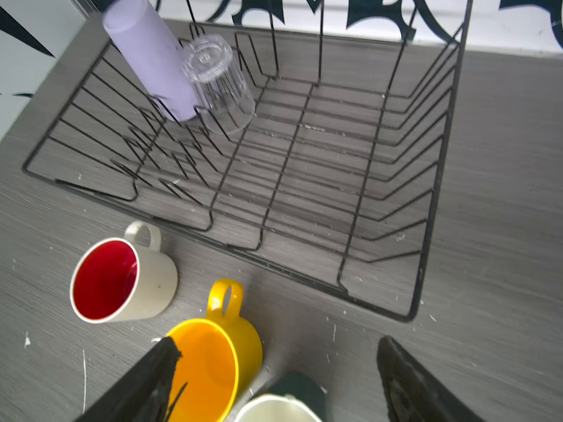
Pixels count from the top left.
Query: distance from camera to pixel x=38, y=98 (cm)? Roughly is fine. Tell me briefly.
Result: Approximately 50 cm.
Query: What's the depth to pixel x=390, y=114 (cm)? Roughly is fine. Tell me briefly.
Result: Approximately 36 cm.
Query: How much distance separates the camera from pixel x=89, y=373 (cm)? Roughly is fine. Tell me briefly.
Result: Somewhere near 30 cm.
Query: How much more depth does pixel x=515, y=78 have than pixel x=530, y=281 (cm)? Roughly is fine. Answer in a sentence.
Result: Pixel x=515, y=78 is 8 cm farther back.
